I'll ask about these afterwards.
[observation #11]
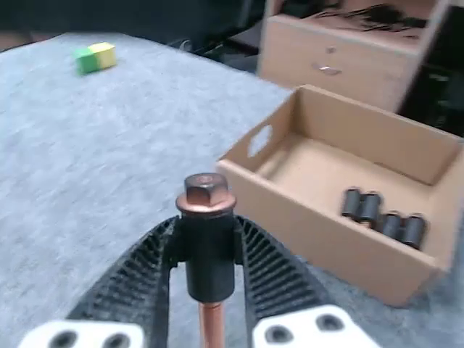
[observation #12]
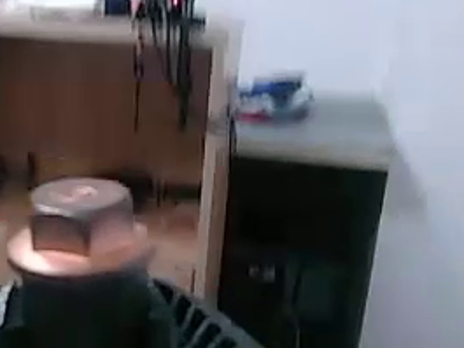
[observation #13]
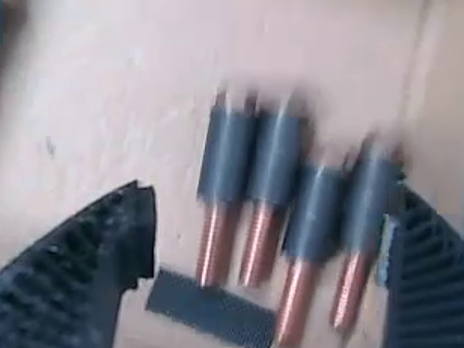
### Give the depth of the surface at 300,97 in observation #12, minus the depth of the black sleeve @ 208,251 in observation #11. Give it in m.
1.366

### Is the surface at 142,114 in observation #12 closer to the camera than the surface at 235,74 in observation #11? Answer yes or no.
No

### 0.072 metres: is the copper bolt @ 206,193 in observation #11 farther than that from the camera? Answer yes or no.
Yes

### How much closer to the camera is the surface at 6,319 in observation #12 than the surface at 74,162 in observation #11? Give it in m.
0.258

